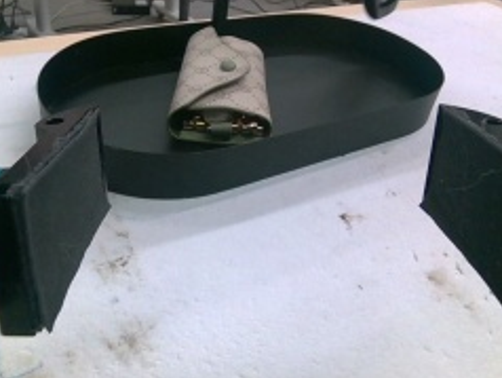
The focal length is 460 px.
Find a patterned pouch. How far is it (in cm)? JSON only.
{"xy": [220, 102], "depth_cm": 27.2}
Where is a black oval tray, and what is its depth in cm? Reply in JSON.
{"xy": [355, 81], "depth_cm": 37.8}
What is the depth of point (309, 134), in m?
0.26
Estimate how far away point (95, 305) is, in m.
0.19
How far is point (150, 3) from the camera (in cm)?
217.9
